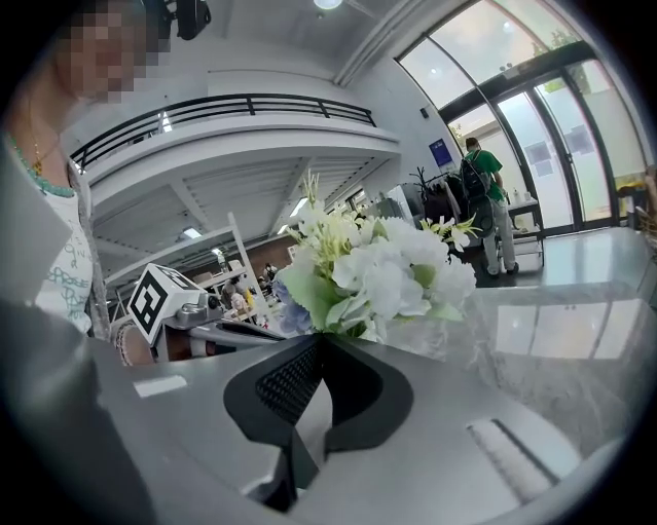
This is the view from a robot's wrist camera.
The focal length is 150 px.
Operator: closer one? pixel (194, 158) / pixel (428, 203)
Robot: Pixel (194, 158) is closer.
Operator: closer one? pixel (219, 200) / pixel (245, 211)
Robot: Pixel (219, 200) is closer.
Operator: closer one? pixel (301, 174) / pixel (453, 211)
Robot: Pixel (453, 211) is closer.
